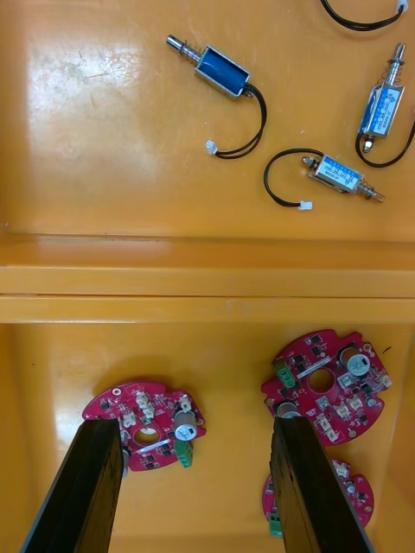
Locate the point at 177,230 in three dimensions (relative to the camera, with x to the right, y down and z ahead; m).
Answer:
(-0.015, -0.026, 0.230)

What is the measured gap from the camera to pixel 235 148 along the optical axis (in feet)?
0.719

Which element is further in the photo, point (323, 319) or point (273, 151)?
point (273, 151)

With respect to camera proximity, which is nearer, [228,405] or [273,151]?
[273,151]

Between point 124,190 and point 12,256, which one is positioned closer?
point 12,256

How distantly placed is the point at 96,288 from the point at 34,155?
10.7 centimetres

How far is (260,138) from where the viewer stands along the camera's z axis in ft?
0.717

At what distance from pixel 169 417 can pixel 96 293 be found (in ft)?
0.429

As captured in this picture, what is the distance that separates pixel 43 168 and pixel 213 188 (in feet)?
0.361

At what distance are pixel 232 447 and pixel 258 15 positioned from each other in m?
0.307

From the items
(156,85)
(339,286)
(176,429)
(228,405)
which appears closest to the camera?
(339,286)

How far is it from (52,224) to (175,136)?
0.100 meters

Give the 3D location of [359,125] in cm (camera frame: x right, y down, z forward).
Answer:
(10.4, -9.3, 21.9)

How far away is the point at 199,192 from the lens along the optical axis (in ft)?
0.738

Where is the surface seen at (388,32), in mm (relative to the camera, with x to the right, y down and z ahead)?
(116, -145, 206)

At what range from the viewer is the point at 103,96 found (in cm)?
20.8

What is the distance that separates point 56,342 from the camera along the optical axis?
24.6 centimetres

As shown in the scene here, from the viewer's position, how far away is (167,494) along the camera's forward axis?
0.285 m

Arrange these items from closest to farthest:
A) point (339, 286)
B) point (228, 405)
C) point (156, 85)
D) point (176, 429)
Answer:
point (339, 286) < point (156, 85) < point (176, 429) < point (228, 405)

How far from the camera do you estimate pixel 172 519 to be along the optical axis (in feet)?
0.959

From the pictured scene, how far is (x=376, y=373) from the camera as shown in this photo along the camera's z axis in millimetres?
252

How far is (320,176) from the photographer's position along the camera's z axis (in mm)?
214

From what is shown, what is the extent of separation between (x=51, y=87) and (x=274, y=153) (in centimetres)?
14.5
